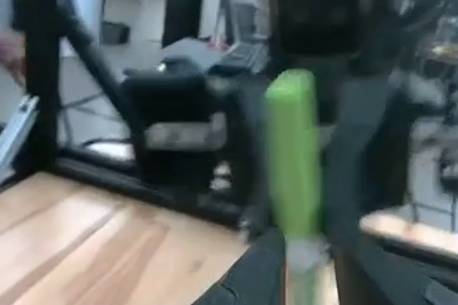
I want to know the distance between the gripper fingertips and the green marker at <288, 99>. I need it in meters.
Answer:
It's 0.038 m.
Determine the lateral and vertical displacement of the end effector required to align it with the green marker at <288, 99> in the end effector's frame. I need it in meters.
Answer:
It's 0.005 m to the left and 0.033 m up in the gripper's frame.
